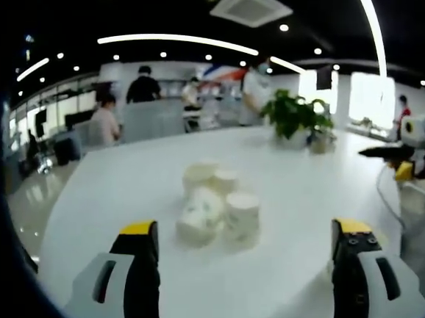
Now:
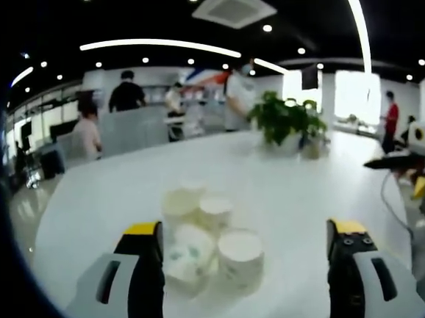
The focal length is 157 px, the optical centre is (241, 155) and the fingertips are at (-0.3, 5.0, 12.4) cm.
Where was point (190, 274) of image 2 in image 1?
[201, 224]
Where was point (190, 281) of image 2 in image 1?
[200, 230]
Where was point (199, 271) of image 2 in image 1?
[209, 222]
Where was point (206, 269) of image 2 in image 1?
[214, 224]
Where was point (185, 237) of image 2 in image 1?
[200, 195]
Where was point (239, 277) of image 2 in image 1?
[240, 227]
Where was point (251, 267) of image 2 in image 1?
[251, 218]
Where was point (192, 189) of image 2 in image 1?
[209, 164]
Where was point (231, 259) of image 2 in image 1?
[235, 207]
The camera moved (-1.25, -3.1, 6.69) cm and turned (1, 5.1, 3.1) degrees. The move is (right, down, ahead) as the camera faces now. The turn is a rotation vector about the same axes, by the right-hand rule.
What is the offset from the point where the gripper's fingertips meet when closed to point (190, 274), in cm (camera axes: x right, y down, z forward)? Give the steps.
In image 1: (201, 224)
Lens distortion: too large to triangulate
Depth ≈ 13.9 cm
Right of the camera ≈ -6.1 cm
Down from the camera ≈ 14.1 cm
From the fingertips = (right, down, depth) - fingertips = (-6.1, 14.1, 13.9) - (-0.3, 5.0, 12.4) = (-5.8, 9.1, 1.5) cm
If I closed now, would that point be between the fingertips? no
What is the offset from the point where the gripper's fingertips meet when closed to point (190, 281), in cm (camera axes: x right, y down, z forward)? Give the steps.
In image 1: (200, 230)
Lens distortion: too large to triangulate
Depth ≈ 13.3 cm
Right of the camera ≈ -6.1 cm
Down from the camera ≈ 14.9 cm
From the fingertips = (right, down, depth) - fingertips = (-6.1, 14.9, 13.3) - (-0.3, 5.0, 12.4) = (-5.8, 9.9, 0.9) cm
If I closed now, would that point be between the fingertips? no
